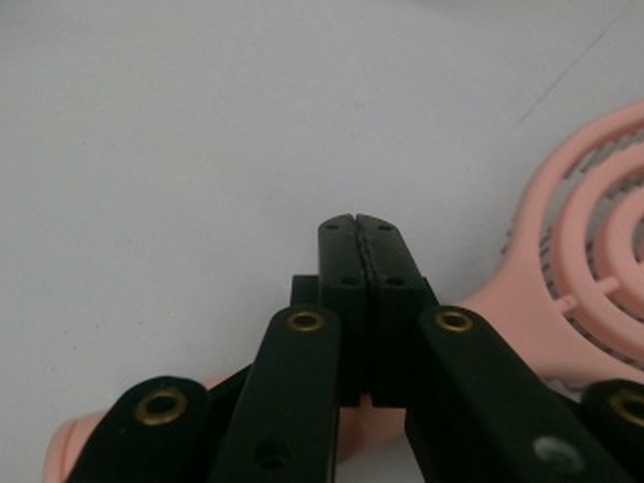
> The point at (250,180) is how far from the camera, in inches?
Roughly 6.1 inches.
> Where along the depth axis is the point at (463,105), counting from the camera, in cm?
Around 17.1 centimetres.
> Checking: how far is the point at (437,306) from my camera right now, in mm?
79 millimetres from the camera.
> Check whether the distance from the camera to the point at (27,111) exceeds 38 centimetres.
No
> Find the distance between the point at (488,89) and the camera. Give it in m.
The camera is 0.175 metres from the point at (488,89).
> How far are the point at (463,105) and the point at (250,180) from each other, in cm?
It comes to 8.8 centimetres.
